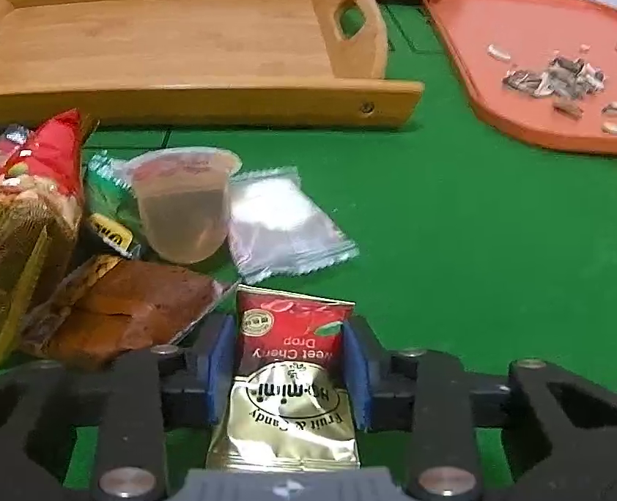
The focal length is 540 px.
| closest to lens, the spot at (1, 181) or the spot at (190, 176) | The spot at (1, 181). |
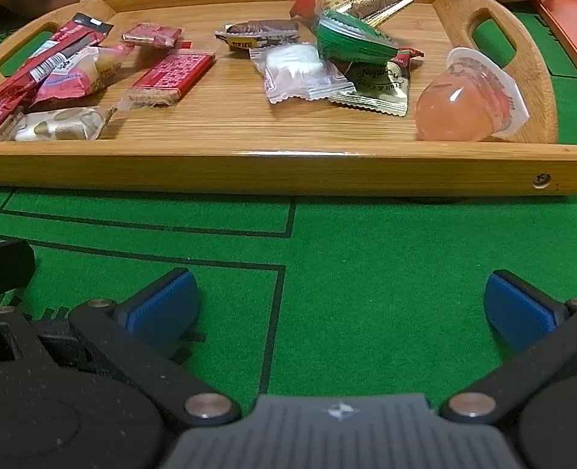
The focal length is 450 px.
| closest to lens, the spot at (177, 97) or the spot at (298, 194) | The spot at (298, 194). |
